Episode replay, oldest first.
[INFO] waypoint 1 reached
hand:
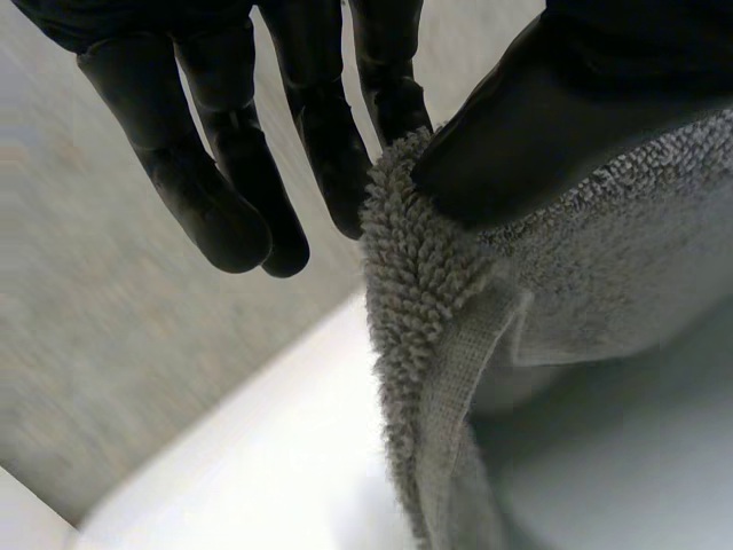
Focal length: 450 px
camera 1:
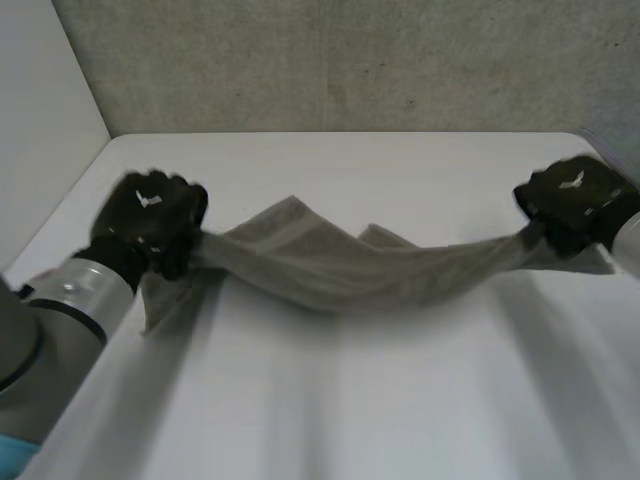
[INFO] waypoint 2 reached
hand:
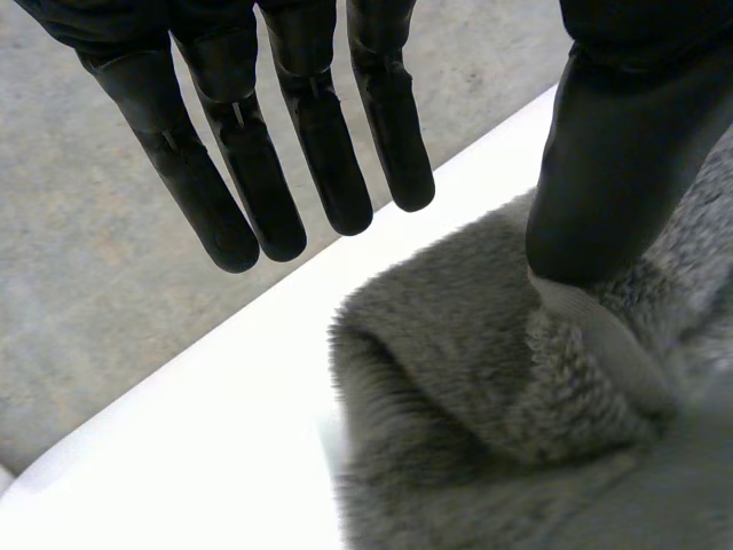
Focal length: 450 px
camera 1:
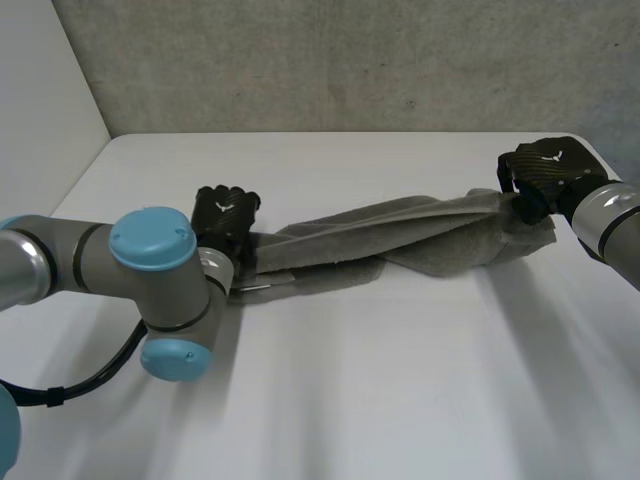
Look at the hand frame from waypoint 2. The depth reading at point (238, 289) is 58.7 centimeters.
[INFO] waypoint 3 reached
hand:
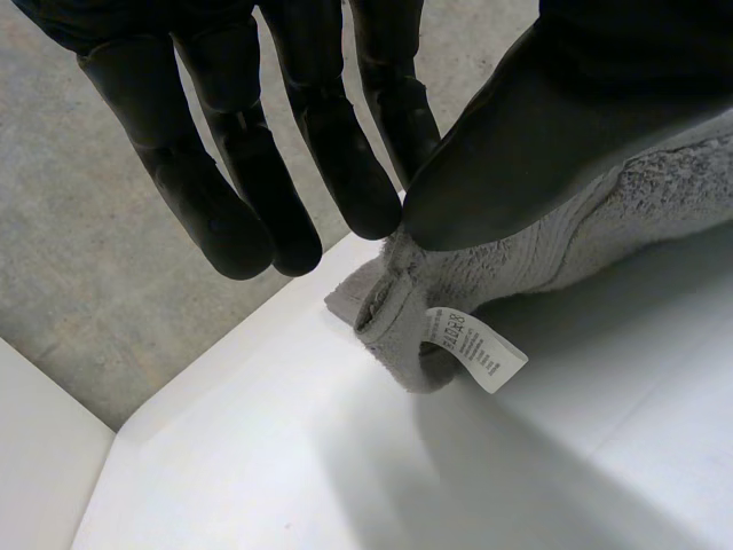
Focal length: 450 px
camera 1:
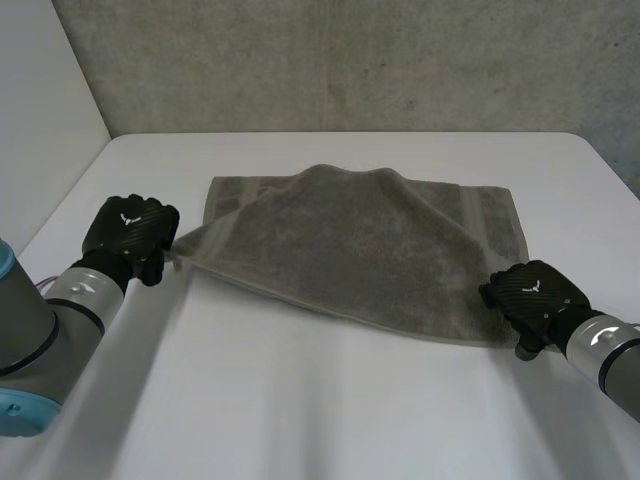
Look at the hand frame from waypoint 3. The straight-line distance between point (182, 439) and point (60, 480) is 14.9 centimeters.
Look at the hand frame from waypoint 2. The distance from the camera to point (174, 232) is 55.2 centimeters.
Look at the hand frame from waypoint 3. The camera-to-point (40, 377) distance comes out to 56.2 centimeters.
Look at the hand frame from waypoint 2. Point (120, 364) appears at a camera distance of 56.1 centimeters.
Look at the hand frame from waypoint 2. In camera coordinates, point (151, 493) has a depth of 27.4 centimeters.
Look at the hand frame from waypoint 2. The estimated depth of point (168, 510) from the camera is 24.4 centimeters.
